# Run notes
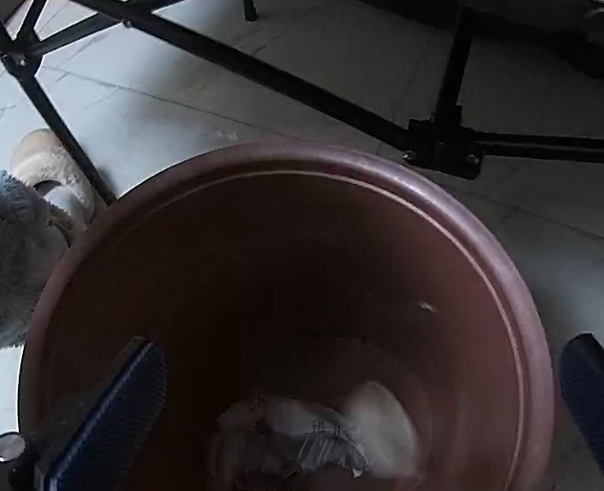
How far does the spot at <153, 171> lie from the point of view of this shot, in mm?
701 mm.

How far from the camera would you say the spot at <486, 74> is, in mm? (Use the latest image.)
It's 659 mm away.

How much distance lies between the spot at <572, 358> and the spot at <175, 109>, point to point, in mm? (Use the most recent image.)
742 mm or so.

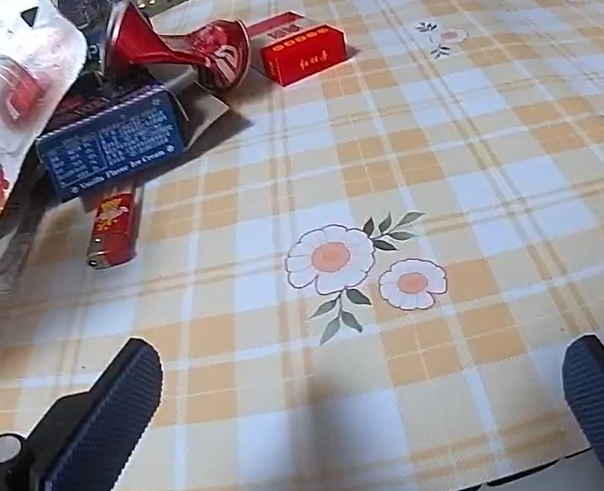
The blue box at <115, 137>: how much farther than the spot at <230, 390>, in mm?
Close to 88 mm.

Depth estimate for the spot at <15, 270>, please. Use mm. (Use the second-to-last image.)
The spot at <15, 270> sits about 362 mm away.

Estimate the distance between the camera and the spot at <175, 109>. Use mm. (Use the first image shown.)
The camera is 751 mm from the spot at <175, 109>.

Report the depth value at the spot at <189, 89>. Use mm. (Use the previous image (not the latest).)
The depth is 764 mm.

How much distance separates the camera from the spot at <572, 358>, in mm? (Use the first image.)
97 mm, roughly.

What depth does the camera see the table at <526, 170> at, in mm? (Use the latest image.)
About 227 mm.

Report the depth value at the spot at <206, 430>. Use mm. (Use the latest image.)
The camera is 170 mm from the spot at <206, 430>.

